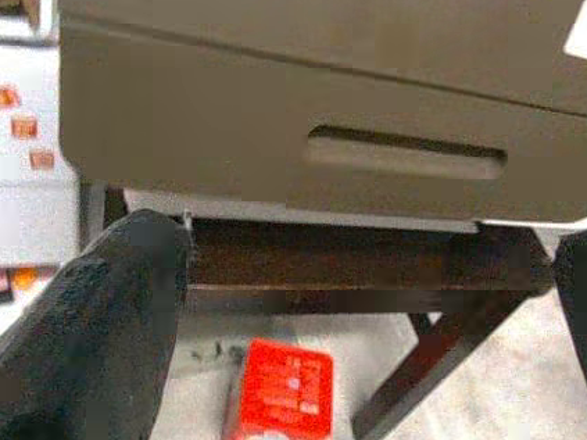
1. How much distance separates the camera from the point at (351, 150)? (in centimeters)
About 29.9 centimeters from the camera.
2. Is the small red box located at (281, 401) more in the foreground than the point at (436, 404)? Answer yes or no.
yes
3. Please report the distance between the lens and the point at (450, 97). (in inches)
10.9 inches or so.
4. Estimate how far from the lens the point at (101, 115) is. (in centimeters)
About 26.3 centimeters.
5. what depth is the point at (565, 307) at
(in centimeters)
9.8 centimeters, roughly.
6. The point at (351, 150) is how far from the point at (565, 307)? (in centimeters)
The distance is about 20.8 centimeters.
